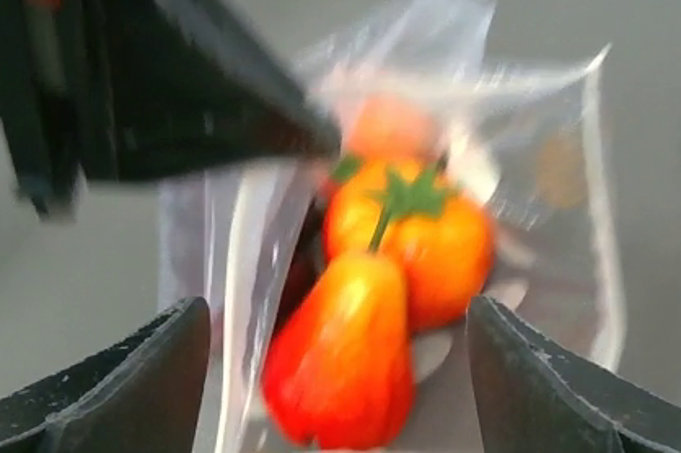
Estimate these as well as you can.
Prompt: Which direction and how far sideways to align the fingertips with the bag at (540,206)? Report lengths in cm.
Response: 10.3 cm right

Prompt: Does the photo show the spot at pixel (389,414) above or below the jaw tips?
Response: below

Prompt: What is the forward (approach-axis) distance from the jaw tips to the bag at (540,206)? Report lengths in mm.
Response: 143 mm

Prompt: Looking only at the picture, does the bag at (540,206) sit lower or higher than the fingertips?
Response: higher

